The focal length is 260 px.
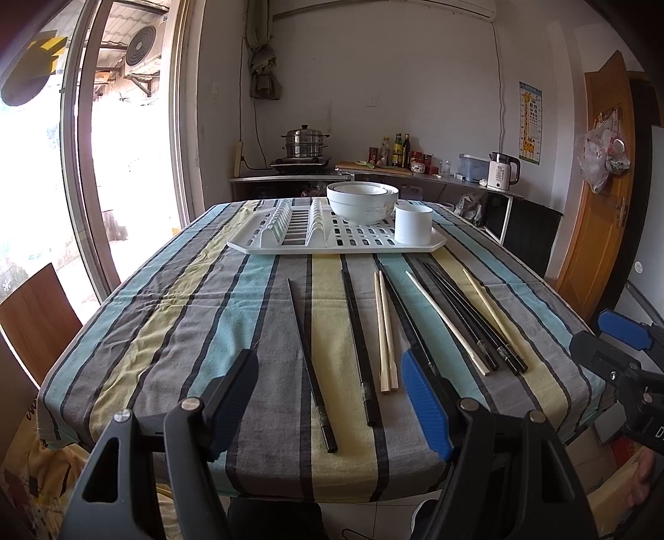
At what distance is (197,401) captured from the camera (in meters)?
0.069

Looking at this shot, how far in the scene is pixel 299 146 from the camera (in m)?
1.402

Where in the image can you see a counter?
(374, 175)

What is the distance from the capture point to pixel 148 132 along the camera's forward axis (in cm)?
163.3

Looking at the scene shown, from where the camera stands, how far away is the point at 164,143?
100.3cm

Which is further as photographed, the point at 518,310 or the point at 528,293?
the point at 528,293

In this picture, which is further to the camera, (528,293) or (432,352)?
(528,293)

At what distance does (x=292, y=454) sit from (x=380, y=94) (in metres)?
1.975

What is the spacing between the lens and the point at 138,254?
2.024 meters

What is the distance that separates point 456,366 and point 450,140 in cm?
185.1

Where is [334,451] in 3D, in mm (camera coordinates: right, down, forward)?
(4, 111, 146)

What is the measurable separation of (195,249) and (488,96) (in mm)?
2114

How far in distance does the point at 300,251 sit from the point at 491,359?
0.301 meters

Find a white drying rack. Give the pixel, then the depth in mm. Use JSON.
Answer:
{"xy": [332, 239], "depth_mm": 450}

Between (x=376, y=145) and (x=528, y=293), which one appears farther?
(x=376, y=145)

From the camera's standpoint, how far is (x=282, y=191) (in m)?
1.566

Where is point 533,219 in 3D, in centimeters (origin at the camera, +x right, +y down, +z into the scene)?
(158.2, -50.5, 144.1)

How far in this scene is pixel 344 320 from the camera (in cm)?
27.0

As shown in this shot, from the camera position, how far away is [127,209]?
2.078 m

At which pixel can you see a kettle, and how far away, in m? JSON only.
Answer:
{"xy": [502, 170], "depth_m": 1.132}

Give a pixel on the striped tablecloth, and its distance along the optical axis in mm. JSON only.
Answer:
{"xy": [174, 328], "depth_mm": 248}

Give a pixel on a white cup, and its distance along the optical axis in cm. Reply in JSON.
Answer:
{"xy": [413, 224], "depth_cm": 40.4}
